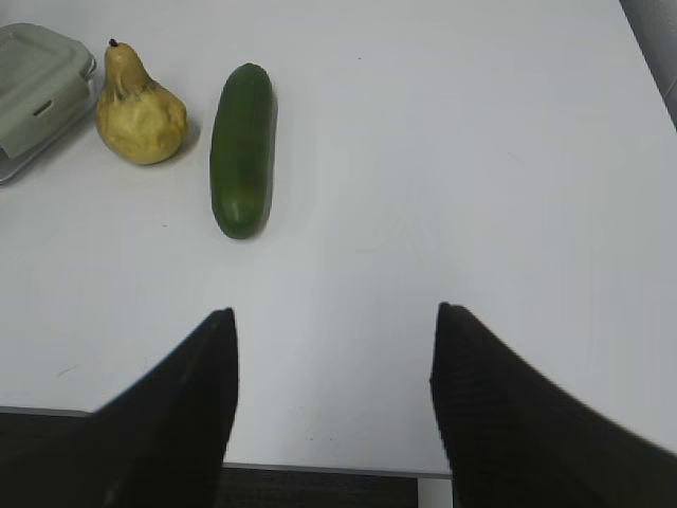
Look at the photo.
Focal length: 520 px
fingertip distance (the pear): 32.6 centimeters
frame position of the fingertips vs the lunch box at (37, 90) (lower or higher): Lower
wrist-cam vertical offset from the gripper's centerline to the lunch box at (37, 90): Up by 0.9 centimeters
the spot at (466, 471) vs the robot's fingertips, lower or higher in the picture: Lower
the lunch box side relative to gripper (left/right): Left
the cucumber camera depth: 38.9 centimeters
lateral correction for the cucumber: Left by 6.5 centimeters
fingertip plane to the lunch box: 31.4 centimeters
